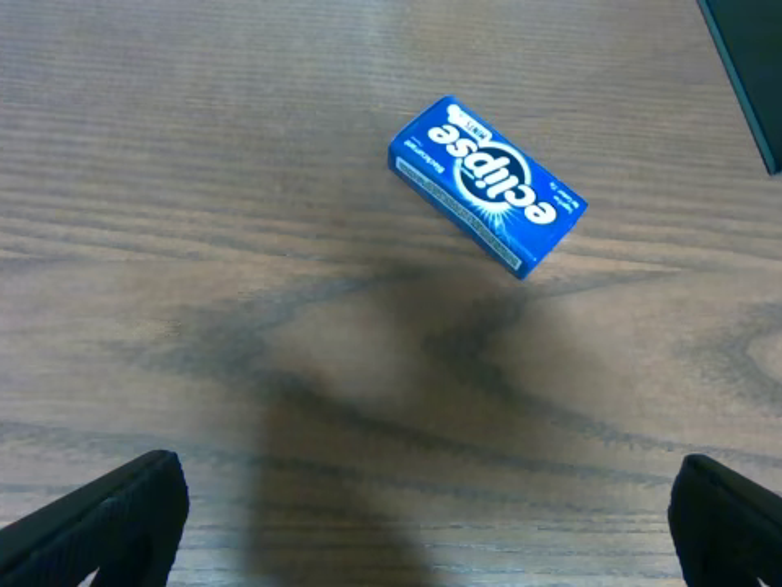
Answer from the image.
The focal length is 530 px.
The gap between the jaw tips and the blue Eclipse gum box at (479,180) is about 14.0 centimeters.
